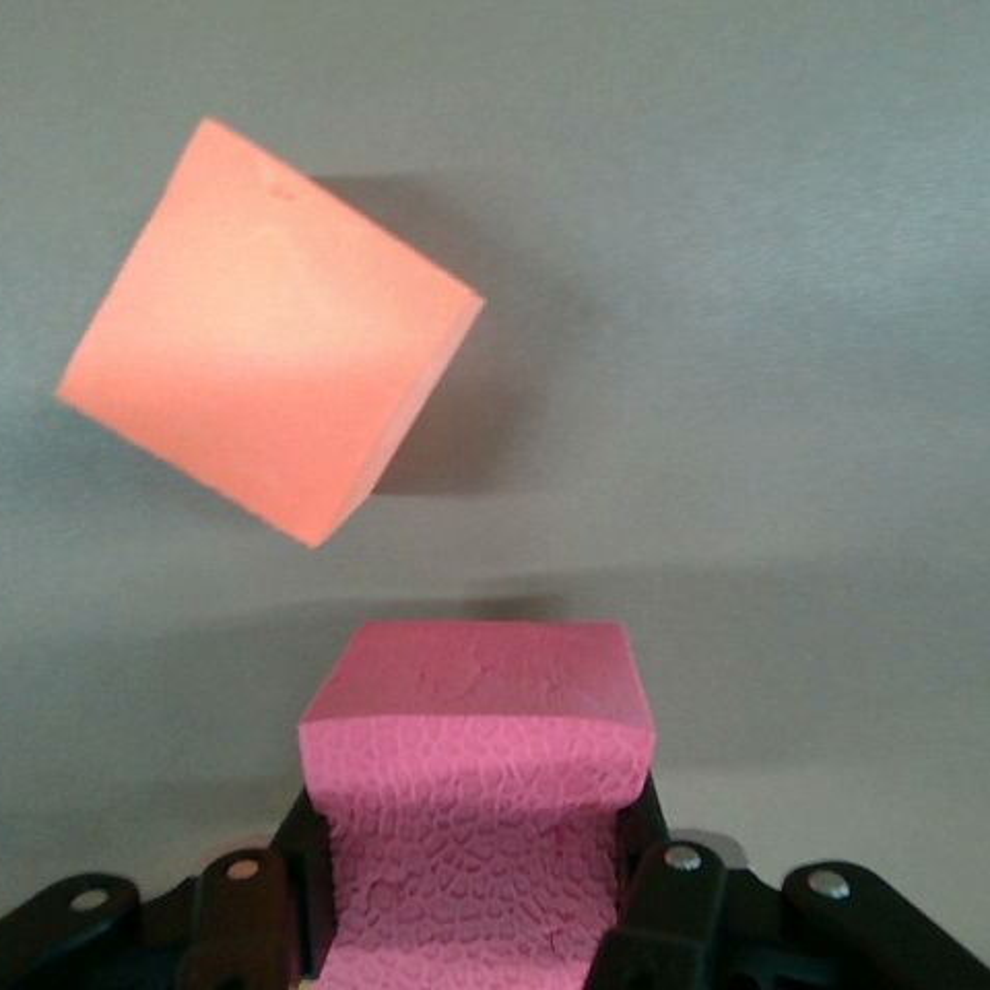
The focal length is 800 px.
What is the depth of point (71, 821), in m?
0.235
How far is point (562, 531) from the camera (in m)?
0.223
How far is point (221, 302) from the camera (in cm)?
15.2
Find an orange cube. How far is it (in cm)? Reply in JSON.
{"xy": [271, 339], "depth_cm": 15.4}
